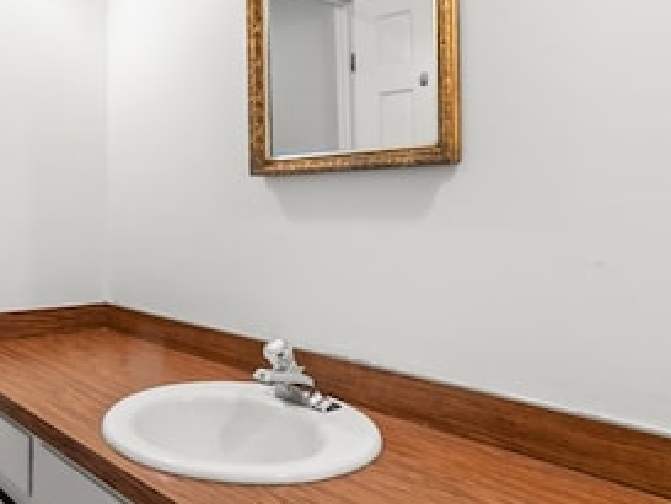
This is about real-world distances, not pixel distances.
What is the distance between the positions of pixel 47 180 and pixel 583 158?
1.37 metres

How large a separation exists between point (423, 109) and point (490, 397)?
48 centimetres

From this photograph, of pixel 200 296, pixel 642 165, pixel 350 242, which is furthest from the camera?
pixel 200 296

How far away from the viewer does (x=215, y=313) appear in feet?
5.71

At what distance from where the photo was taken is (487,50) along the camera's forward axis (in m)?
1.22

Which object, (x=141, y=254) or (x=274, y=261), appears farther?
(x=141, y=254)

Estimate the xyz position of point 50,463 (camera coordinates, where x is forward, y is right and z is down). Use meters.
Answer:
(1.19, -0.49, 0.36)

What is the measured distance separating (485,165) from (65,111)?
1231mm

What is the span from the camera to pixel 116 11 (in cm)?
194

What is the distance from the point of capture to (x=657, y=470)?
43.6 inches

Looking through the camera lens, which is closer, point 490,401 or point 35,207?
point 490,401

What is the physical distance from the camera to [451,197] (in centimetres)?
129

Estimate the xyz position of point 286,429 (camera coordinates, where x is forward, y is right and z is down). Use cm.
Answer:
(134, -10, 31)

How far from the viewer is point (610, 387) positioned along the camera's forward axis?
1.15 m

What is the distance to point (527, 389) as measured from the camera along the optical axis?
124 cm

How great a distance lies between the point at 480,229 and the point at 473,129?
17 centimetres

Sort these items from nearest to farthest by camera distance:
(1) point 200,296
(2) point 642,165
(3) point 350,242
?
(2) point 642,165 < (3) point 350,242 < (1) point 200,296

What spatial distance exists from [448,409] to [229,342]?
55cm

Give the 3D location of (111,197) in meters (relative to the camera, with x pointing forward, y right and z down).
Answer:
(2.01, -0.66, -0.16)

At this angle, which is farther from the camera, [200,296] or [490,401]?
[200,296]

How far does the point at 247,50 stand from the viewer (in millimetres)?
1596

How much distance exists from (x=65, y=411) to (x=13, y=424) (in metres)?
0.16

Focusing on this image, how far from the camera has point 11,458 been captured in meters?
1.31
